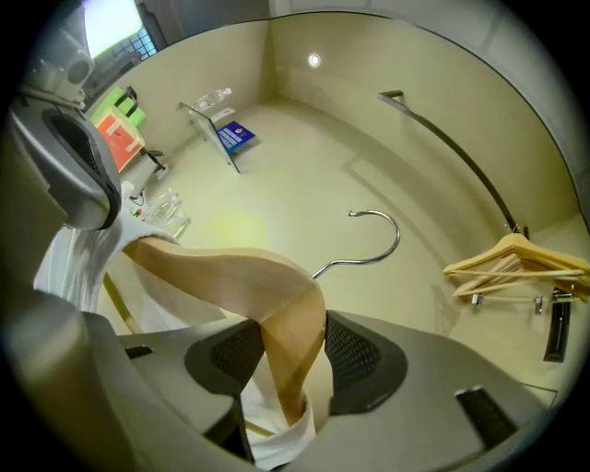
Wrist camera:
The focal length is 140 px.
Okay, how far behind the polished metal hook located at (397, 235) does the point at (379, 154) sit?
[1] 4.6 centimeters
[2] 2.8 centimeters
[3] 7.5 centimeters
[4] 12.2 centimeters
[4] 12.2 centimeters
Is the camera closer to the point at (241, 239) than to the point at (270, 125)?
[1] No
[2] Yes
[2] Yes
What's the depth to the point at (249, 224)?
[1] 15.7 centimeters
[2] 81.0 centimeters
[3] 27.1 centimeters
[4] 46.9 centimeters
[4] 46.9 centimeters
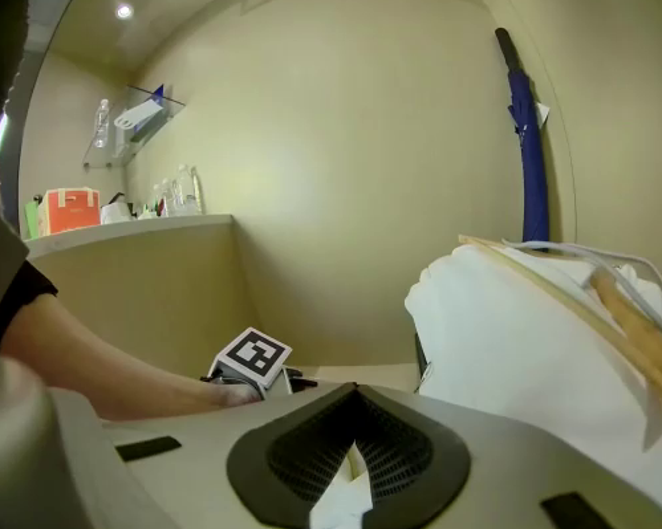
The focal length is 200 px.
Okay, how far behind the point at (421, 304) does the point at (260, 146) sit?
[1] 23.7 centimeters
[2] 51.6 centimeters
[1] 23.7 centimeters
Is the camera closer to the point at (374, 447) than to the point at (308, 222)?
[1] Yes
[2] No
[1] Yes
What's the depth to the point at (195, 390)?
[1] 8.3 centimeters
[2] 16.2 centimeters
[2] 16.2 centimeters
